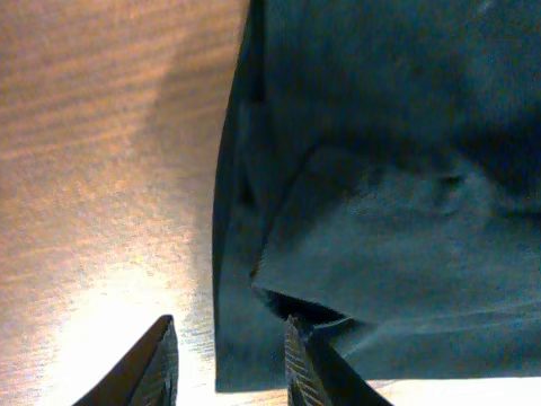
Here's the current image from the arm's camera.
**How long is a straight line from the fingertips to the black garment at (405, 204)? Measure in centimeters. Reply in plain English.**
The black garment at (405, 204) lies roughly 8.8 centimetres from the fingertips.

